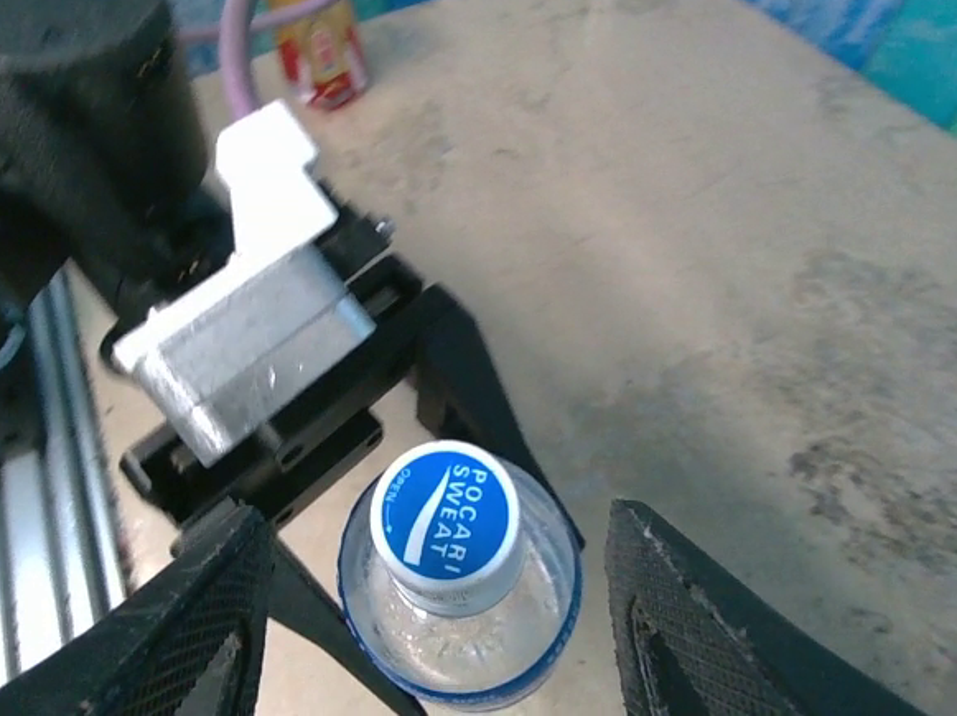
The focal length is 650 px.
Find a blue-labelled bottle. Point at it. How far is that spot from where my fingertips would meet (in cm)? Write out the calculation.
Where the fingertips would meet: pixel (440, 537), depth ≈ 9.6 cm
Blue-labelled bottle: pixel (460, 583), depth ≈ 12.0 cm
Forward = object depth − fingertip depth = 12.0 − 9.6 = 2.4 cm
Right of the fingertips ≈ 0.4 cm
Down from the fingertips ≈ 1.7 cm
Distance = √(forward² + right² + down²) = √(2.4² + 0.4² + 1.7²) = 3.0 cm
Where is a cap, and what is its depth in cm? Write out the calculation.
Position in the image: (447, 509)
Edge pixels: (447, 441), (447, 614)
Span in the image = 614 − 441 = 173 px
Physical span ≈ 3.5 cm
Depth = focal length × physical span ÷ span in the image = 650 × 3.5 ÷ 173 = 13.2 cm
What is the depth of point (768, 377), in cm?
42.3
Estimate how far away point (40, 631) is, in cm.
36.2
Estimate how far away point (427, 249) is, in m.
0.503
